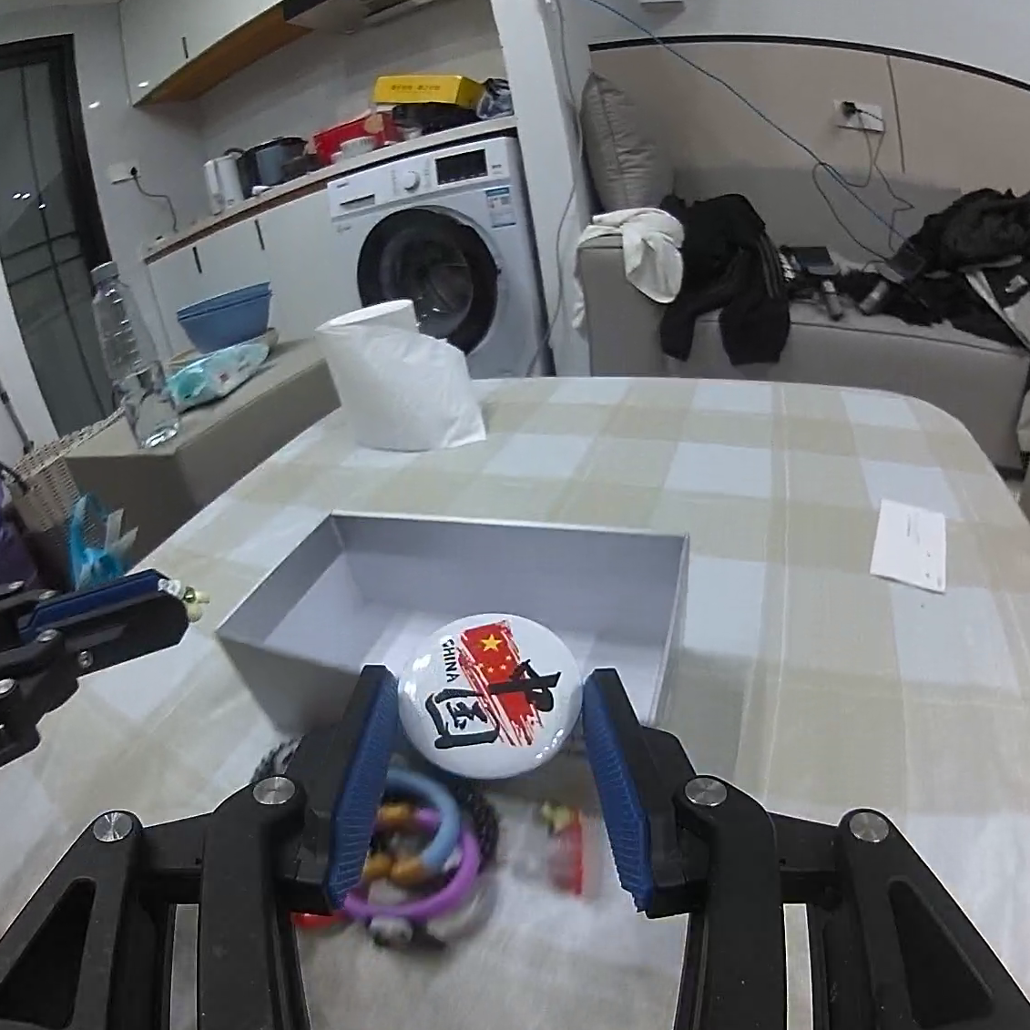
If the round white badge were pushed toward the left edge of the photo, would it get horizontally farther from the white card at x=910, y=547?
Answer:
yes
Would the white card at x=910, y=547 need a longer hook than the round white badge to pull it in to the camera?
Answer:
yes
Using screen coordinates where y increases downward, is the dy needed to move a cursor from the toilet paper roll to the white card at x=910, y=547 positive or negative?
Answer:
positive
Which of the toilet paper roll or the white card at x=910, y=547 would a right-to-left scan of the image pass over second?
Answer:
the toilet paper roll
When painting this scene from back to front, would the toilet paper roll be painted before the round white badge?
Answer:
yes
